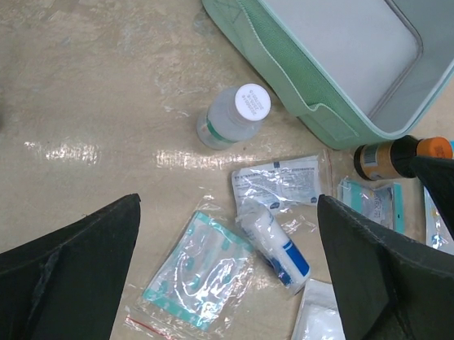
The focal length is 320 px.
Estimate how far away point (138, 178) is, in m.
0.292
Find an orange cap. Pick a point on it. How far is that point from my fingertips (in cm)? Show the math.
Where the fingertips would meet: at (228, 199), depth ≈ 14.8 cm
Orange cap: at (437, 146), depth ≈ 29.1 cm
Forward = object depth − fingertip depth = 29.1 − 14.8 = 14.3 cm
Right of the fingertips ≈ 18.5 cm
Down from the fingertips ≈ -2.5 cm
Distance = √(forward² + right² + down²) = √(14.3² + 18.5² + (-2.5)²) = 23.5 cm
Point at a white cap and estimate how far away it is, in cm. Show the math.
Location: (252, 98)
Edges: (252, 84), (252, 120)
Size in pixels = 120 − 84 = 36 px
Real size ≈ 2.8 cm
Distance from the camera = focal length × real size ÷ size in pixels = 320 × 2.8 ÷ 36 = 24.9 cm
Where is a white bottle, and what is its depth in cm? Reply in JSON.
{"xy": [234, 116], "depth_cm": 23.7}
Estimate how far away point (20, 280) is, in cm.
6.7
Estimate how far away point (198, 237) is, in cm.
29.8
